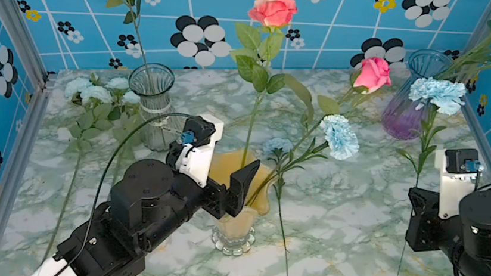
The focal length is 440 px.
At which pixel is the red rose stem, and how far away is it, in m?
(269, 14), 0.737 m
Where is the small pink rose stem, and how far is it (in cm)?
(372, 76), 63.0 cm
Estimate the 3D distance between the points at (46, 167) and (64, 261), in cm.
60.3
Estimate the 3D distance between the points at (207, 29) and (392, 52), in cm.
51.2
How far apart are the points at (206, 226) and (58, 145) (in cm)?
42.4
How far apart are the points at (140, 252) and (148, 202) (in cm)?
7.7
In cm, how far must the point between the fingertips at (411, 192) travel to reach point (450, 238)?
13.2
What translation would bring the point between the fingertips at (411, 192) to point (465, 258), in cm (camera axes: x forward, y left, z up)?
-15.5, 0.2, -5.2
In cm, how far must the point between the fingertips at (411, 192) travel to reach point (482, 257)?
20.3
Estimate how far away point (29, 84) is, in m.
1.239
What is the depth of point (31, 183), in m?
1.023
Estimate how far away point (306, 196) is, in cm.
99.7
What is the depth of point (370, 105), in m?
1.165
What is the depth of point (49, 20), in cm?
112.8
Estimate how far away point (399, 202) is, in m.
0.982
